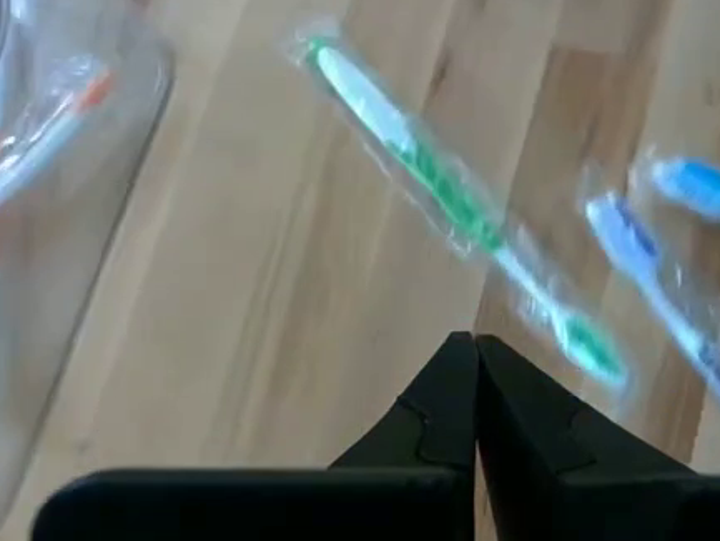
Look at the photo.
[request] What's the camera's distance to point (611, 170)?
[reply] Somewhere near 20.1 centimetres.
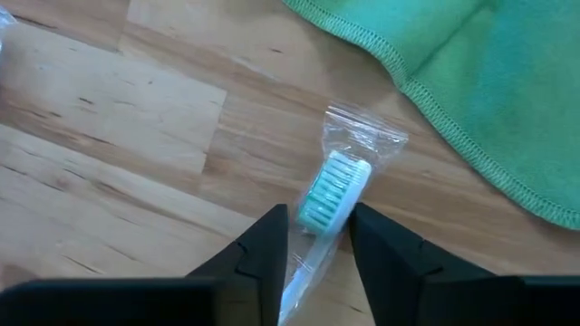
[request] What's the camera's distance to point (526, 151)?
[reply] Somewhere near 9.6 centimetres.
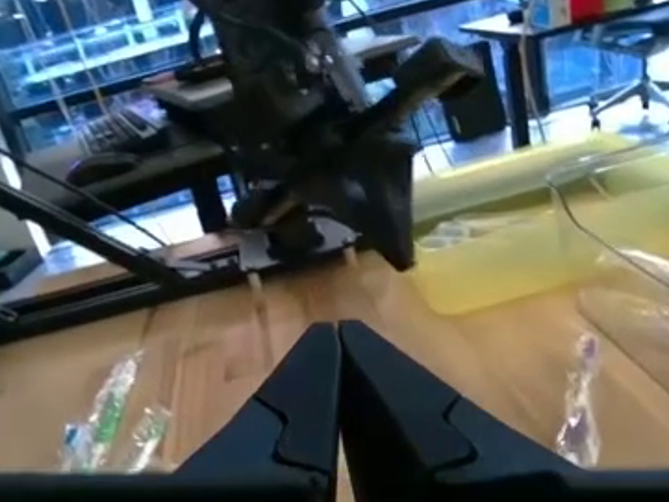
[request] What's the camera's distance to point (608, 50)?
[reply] Somewhere near 343.5 centimetres.
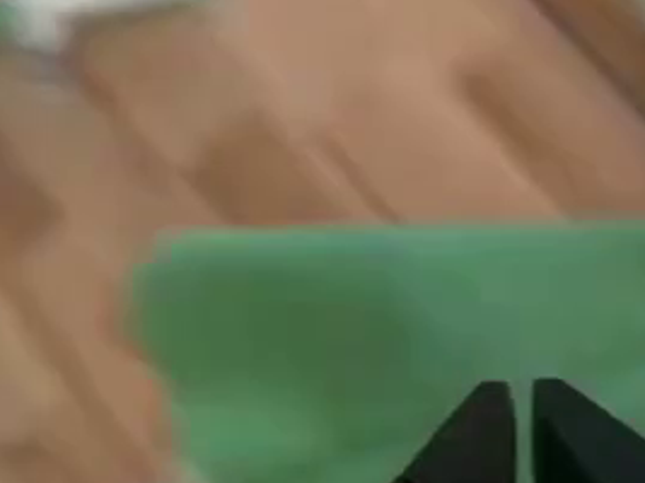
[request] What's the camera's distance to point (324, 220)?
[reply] Somewhere near 27.5 centimetres.
